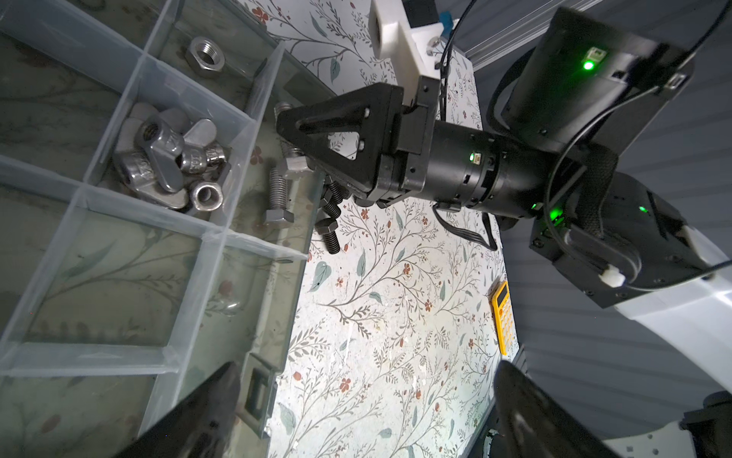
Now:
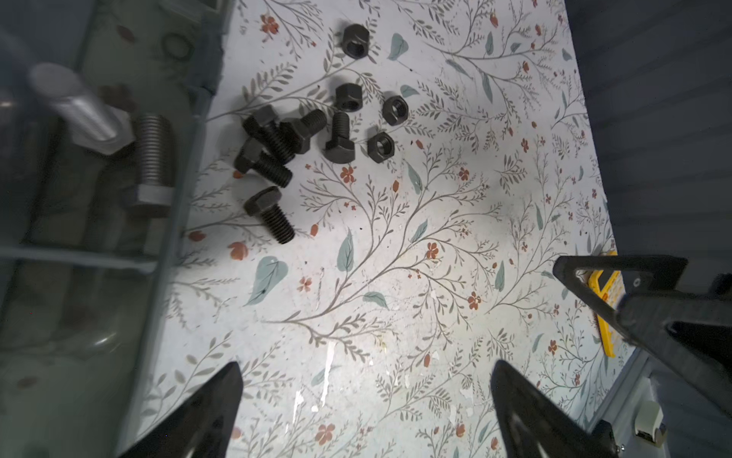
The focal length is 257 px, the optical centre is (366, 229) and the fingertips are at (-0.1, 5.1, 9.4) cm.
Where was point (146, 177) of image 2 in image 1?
[277, 206]
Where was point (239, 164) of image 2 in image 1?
[319, 203]
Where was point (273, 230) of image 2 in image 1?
[327, 245]
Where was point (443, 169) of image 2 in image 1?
[414, 216]
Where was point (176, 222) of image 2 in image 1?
[280, 234]
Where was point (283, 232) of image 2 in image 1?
[335, 246]
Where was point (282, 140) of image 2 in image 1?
[336, 190]
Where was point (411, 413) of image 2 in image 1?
[392, 378]
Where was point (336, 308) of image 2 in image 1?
[355, 300]
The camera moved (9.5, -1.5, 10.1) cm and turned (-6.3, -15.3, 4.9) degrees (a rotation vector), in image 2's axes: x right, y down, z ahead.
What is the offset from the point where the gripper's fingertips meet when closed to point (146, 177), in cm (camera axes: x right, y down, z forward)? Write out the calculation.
Same point in image 1: (277, 206)
Lens distortion: small
With the camera's turn undone = (277, 206) rotated by (6.3, 15.3, -4.9) degrees = (345, 184)
Shift in x = 345 - 146 = 199 px
Pixels from centre = 345 - 366 = -21 px
Depth = (focal length * move right - pixels from centre * move ahead) / shift = (257 * 9.5 - (-21) * 10.1) / 199 = (2441.5 - (-212.1)) / 199 = 2653.6 / 199 = 13.3 cm
Right of the camera ≈ -11.4 cm
Down from the camera ≈ -2.5 cm
Offset = (right, down, depth) - fingertips = (-11.4, -2.5, 13.3) - (-0.1, 5.1, 9.4) = (-11.3, -7.6, 3.9) cm
Would the fingertips close on that exact spot? no
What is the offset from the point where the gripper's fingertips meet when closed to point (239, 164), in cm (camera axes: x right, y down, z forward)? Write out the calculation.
Same point in image 1: (319, 203)
Lens distortion: small
With the camera's turn undone = (319, 203) rotated by (6.3, 15.3, -4.9) degrees = (385, 176)
Shift in x = 385 - 239 = 146 px
Pixels from centre = 385 - 366 = 19 px
Depth = (focal length * move right - pixels from centre * move ahead) / shift = (257 * 9.5 - 19 * 10.1) / 146 = (2441.5 - 191.9) / 146 = 2249.6 / 146 = 15.4 cm
Right of the camera ≈ -7.6 cm
Down from the camera ≈ -3.6 cm
Offset = (right, down, depth) - fingertips = (-7.6, -3.6, 15.4) - (-0.1, 5.1, 9.4) = (-7.5, -8.7, 6.0) cm
Would the fingertips close on that exact spot? no
